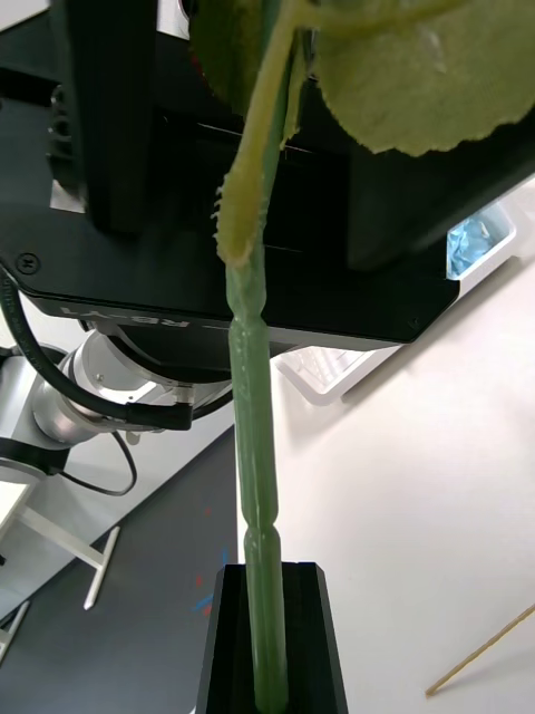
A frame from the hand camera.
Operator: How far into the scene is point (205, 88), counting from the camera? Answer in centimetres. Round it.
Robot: ~10 centimetres
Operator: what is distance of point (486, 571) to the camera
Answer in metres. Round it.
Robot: ~0.33 metres
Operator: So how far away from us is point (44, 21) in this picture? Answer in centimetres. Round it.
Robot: ~9 centimetres
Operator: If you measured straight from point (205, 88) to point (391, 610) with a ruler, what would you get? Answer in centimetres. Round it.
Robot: ~39 centimetres
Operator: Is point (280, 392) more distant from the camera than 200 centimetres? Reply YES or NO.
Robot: NO
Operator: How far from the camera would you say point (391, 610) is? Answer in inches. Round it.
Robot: ~14 inches
